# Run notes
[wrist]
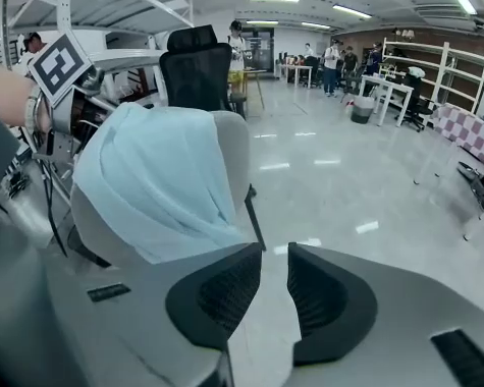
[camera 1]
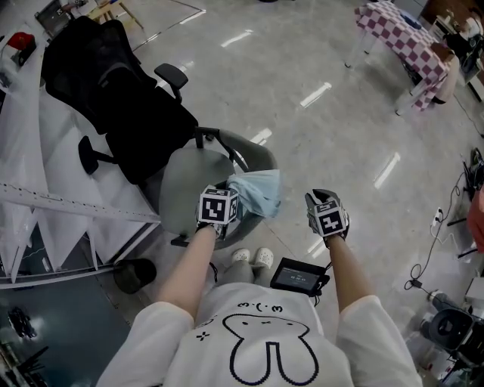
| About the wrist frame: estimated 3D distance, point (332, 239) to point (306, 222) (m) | 0.20 |
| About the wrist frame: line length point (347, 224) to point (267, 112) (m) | 2.33 |
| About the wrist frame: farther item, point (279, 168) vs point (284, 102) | point (284, 102) |
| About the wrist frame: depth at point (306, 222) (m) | 0.95 |
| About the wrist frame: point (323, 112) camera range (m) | 2.32 |
